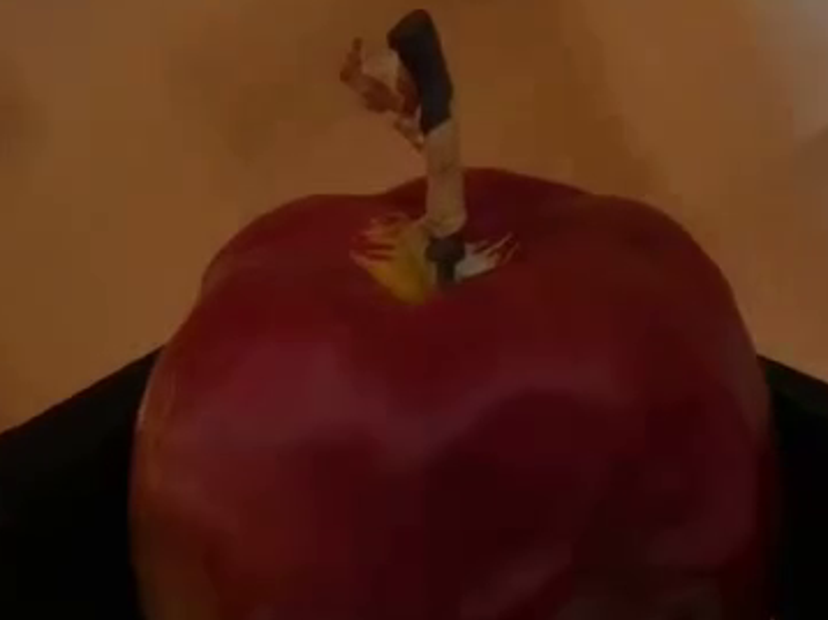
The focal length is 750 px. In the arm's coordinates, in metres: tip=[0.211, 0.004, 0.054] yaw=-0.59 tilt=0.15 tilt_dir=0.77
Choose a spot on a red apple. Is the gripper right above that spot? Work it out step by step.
Red apple: at (452, 431)
Where the gripper would land: (460, 378)
Gap right in the picture ≈ -0.006 m
Gap up in the picture ≈ 0.013 m, after correcting for the viewing angle (in raw pixels, the point is below the landing spot)
Picture right, in the arm's axes = (cos(yaw), sin(yaw)) = (cos(-0.59), sin(-0.59)) = (0.831, -0.556)
Picture up, in the arm's axes = (-sin(yaw), cos(yaw)) = (0.556, 0.831)
Move = gap right × picture right + gap up × picture up = -0.006 × (0.831, -0.556) + 0.013 × (0.556, 0.831) = (0.002, 0.014) m
Goal = tip + move = (0.211, 0.004) + (0.002, 0.014) = (0.213, 0.018) m
Length of the move = √(0.002² + 0.014²) = 0.014 m
Lined up (within 0.02 m)? 0.014 < 0.02, so yes
